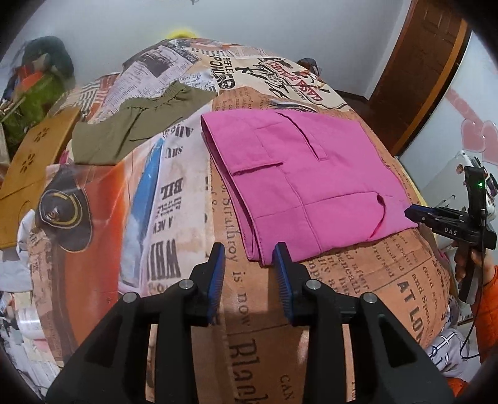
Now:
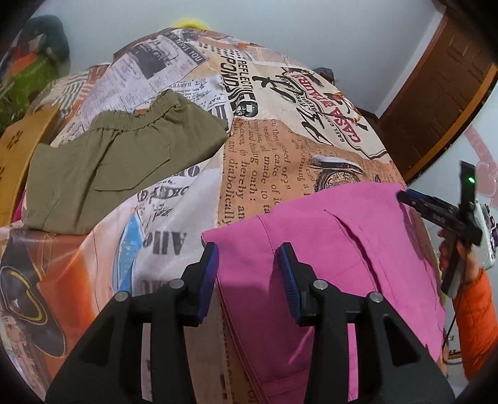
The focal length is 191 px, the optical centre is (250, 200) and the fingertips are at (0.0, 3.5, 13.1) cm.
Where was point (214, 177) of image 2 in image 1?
[208, 110]
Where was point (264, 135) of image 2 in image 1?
[239, 94]
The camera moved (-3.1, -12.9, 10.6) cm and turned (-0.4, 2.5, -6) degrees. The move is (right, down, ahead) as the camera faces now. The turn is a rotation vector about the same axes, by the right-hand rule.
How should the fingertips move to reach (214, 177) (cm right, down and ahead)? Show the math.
In image 1: (208, 110)
Lens distortion: too large to triangulate
Depth by eye ≈ 15.2 cm
Right of the camera = (x - centre x) · depth / focal length = (214 - 250) · 15.2 / 191 = -2.9 cm
Down from the camera = (y - centre y) · depth / focal length = (177 - 200) · 15.2 / 191 = -1.8 cm
From the fingertips = (right, down, depth) - fingertips = (-2.9, -1.8, 15.2) - (0.0, 3.5, 13.1) = (-2.9, -5.3, 2.1) cm
Between the fingers? no
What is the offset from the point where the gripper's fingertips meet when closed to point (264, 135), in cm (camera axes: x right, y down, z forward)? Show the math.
In image 1: (239, 94)
Lens distortion: too large to triangulate
Depth by eye ≈ 20.7 cm
Right of the camera ≈ 1.6 cm
Down from the camera ≈ -7.4 cm
From the fingertips = (right, down, depth) - fingertips = (1.6, -7.4, 20.7) - (0.0, 3.5, 13.1) = (1.6, -10.9, 7.6) cm
Between the fingers? no
